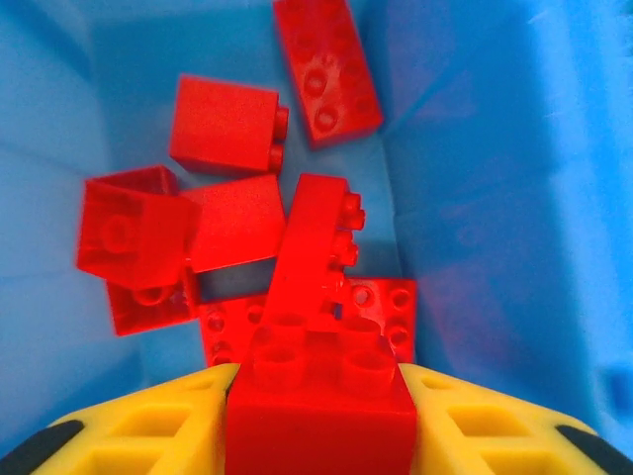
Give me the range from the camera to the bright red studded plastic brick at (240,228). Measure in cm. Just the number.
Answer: 14.7
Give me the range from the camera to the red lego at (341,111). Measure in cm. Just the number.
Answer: 16.6
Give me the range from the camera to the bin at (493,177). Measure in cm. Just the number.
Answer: 10.2
